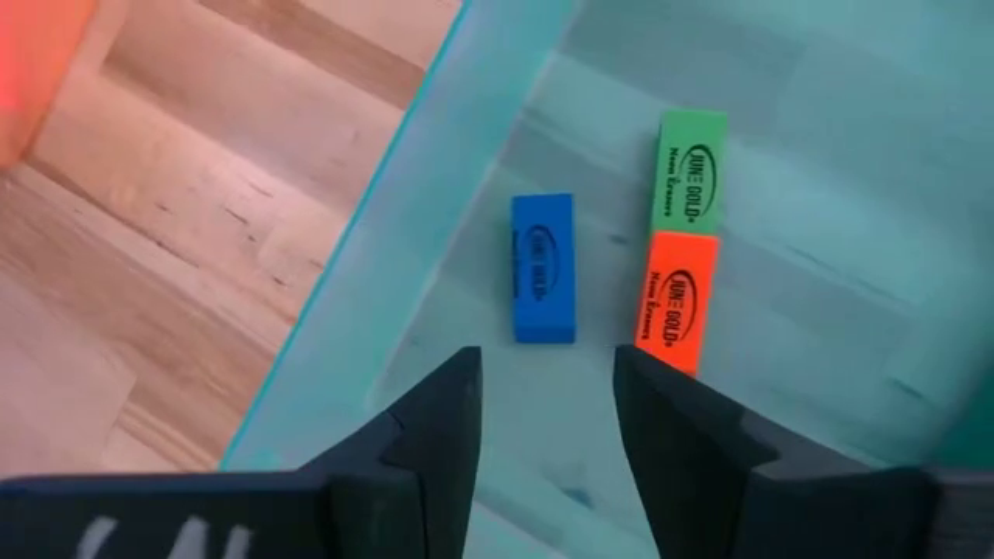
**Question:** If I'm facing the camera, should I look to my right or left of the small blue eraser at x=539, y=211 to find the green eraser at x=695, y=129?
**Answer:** Left

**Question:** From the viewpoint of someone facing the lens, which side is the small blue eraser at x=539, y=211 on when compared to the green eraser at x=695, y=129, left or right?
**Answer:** Right

